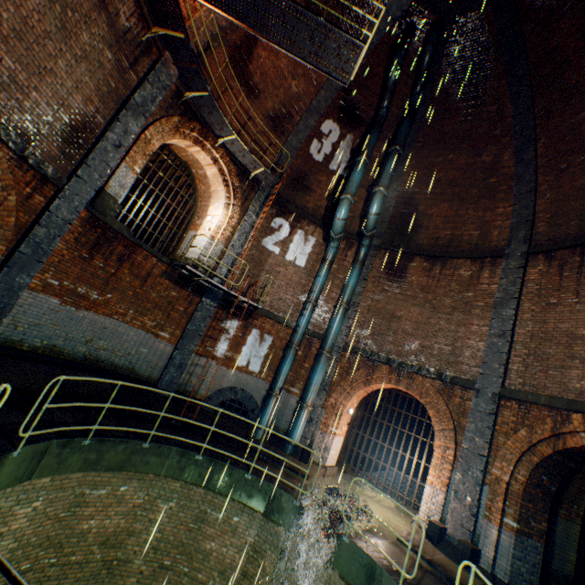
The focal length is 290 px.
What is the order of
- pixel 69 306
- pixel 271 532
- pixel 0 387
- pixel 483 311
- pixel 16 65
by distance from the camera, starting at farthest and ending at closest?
pixel 483 311 → pixel 69 306 → pixel 271 532 → pixel 16 65 → pixel 0 387

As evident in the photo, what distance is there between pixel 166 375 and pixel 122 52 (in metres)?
9.64

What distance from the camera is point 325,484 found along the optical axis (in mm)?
10086

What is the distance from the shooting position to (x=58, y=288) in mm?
7984

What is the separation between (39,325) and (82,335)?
1146 mm

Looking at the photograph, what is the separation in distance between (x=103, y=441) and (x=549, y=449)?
10622mm

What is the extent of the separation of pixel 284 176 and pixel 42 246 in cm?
954

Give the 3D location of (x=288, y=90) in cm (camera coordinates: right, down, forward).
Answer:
(-18, -862, 1251)

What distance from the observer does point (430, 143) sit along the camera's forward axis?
13.2m

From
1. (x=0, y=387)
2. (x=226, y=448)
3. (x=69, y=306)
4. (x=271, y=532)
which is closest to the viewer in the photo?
(x=0, y=387)

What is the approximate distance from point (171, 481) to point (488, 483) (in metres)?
8.59

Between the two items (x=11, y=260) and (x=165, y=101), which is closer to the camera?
(x=11, y=260)

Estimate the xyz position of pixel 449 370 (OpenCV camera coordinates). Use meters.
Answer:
(5.46, 2.72, 10.19)

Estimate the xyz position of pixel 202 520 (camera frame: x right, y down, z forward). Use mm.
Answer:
(-2422, 6134, 7867)

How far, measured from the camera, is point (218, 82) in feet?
35.2

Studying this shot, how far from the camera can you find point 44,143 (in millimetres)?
6625

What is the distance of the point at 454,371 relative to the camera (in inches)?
396

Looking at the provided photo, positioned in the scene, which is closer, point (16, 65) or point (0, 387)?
point (0, 387)

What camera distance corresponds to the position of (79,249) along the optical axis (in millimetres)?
8180

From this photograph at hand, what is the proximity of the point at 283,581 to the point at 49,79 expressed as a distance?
41.8ft

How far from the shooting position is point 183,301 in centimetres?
1099

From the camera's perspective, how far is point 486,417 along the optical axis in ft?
28.3

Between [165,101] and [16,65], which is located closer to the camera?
[16,65]
